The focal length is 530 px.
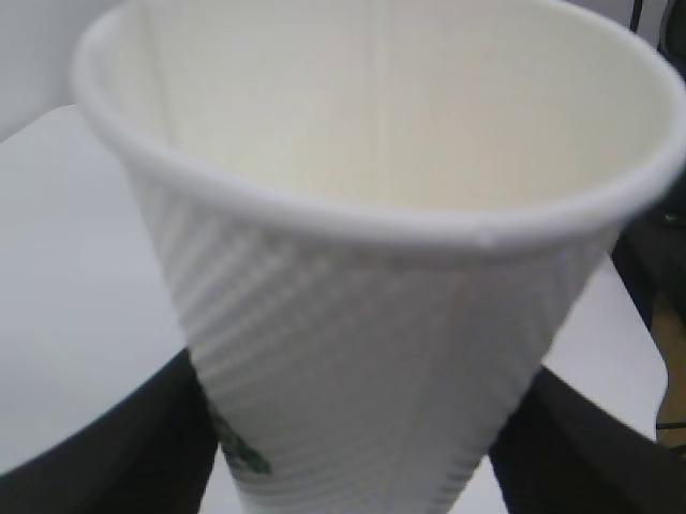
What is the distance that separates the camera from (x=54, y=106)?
63.0cm

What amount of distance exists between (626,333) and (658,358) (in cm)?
2.4

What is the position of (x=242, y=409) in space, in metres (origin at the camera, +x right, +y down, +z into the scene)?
(-0.015, 0.026, 0.080)

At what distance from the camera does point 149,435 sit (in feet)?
0.265

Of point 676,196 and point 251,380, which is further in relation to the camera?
point 676,196

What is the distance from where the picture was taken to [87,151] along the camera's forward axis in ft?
1.874

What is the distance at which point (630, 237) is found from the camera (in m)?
0.400

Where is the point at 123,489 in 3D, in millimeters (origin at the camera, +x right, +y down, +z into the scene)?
(-29, 33, 71)

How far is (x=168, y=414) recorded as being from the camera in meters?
0.088

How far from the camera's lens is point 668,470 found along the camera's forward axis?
0.070 m

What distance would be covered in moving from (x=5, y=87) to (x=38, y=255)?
0.266 meters

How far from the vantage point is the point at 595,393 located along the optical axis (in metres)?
0.302

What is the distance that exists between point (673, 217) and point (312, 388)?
40.3 centimetres

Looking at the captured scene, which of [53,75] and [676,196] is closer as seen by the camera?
[676,196]

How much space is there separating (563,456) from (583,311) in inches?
12.09

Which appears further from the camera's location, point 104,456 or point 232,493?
point 232,493

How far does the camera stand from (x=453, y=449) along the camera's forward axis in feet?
0.271
